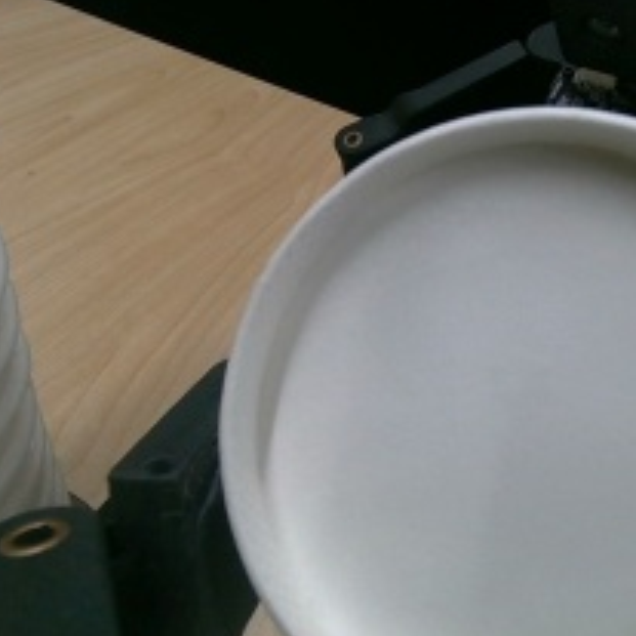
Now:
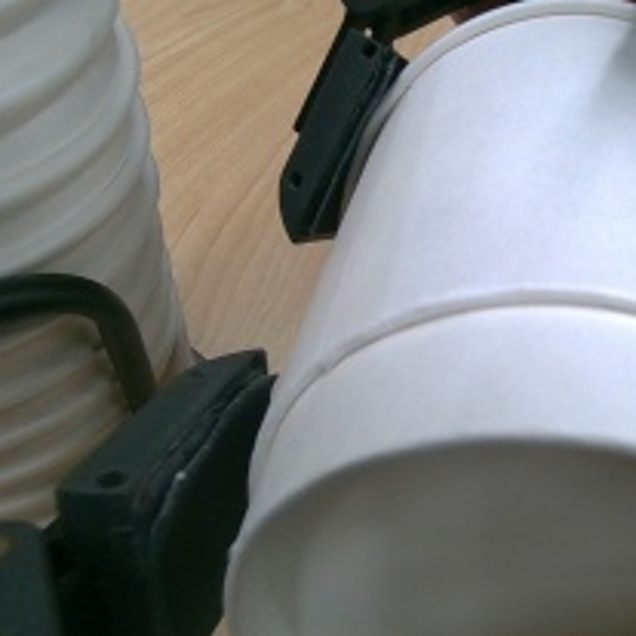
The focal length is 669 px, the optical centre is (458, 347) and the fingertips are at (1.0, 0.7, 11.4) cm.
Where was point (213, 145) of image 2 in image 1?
[135, 291]
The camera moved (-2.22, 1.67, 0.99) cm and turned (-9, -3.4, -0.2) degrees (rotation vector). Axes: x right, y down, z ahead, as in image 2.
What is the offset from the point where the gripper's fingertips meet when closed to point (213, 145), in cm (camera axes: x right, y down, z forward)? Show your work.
In image 1: (135, 291)
Lens distortion: small
With the camera's turn undone = (135, 291) rotated by (9, 3.4, 0.2) degrees = (176, 185)
Parallax in y = 185 - 145 = 40 px
Pixels from centre = 185 - 347 = -162 px
Depth = (focal length · move down - pixels from centre · move ahead) / parallax = (669 · 1.67 - (-162) · 0.99) / 40 = (1117.23 - (-160.38)) / 40 = 1277.61 / 40 = 31.9 cm
Right of the camera = (x - centre x) · depth / focal length = (213 - 458) · 31.9 / 669 = -11.7 cm
Down from the camera = (y - centre y) · depth / focal length = (145 - 347) · 31.9 / 669 = -9.6 cm
From the fingertips = (right, down, depth) - fingertips = (-11.7, -9.6, 31.9) - (1.0, 0.7, 11.4) = (-12.7, -10.3, 20.5) cm
Is that point where the fingertips would close? no
